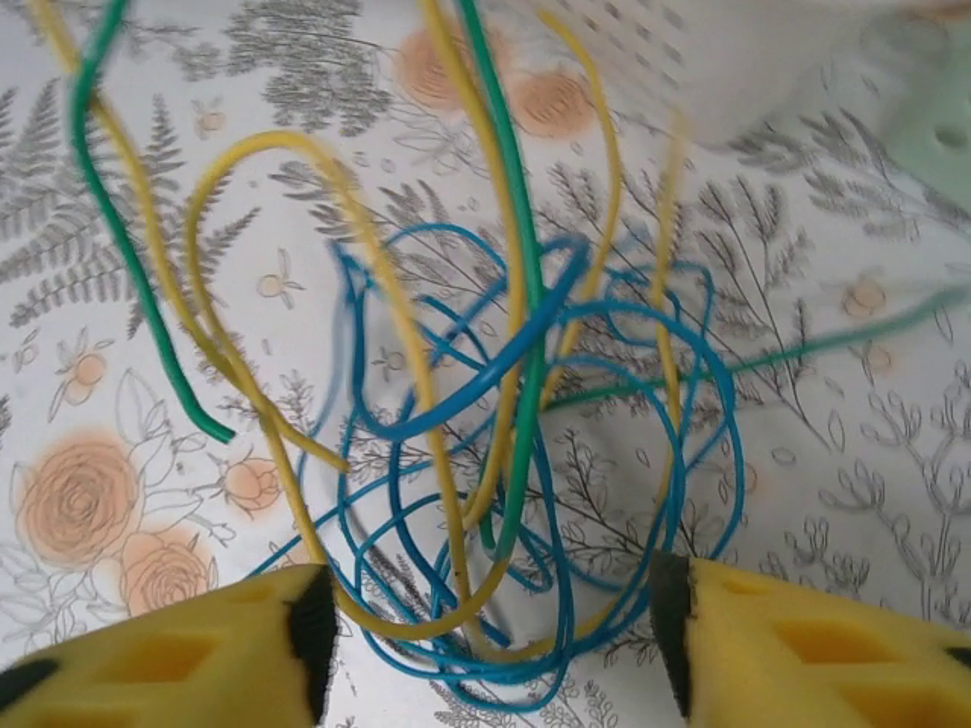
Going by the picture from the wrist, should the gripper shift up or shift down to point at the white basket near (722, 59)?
up
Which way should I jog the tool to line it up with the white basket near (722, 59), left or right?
right
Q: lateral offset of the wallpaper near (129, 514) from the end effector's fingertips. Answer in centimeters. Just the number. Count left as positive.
11.3
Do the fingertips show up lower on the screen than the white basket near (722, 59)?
yes
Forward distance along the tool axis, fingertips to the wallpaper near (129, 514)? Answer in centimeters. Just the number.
7.7
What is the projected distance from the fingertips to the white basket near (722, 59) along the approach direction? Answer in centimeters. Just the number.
15.3
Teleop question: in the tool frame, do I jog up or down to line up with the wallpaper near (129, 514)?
down
